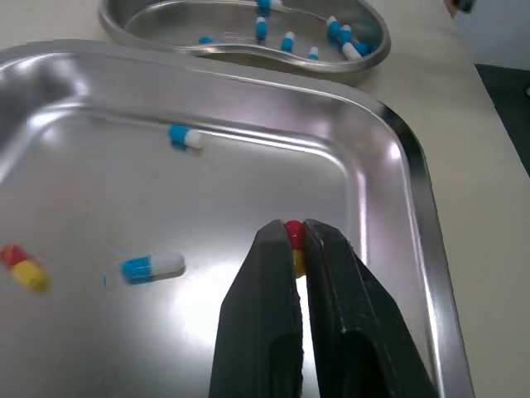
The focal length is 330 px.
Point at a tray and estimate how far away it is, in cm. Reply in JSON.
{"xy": [146, 24], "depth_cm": 22.9}
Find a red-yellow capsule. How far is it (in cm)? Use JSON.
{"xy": [22, 267], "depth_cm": 12.1}
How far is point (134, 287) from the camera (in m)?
0.129
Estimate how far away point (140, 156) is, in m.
0.166
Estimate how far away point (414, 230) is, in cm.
12.7
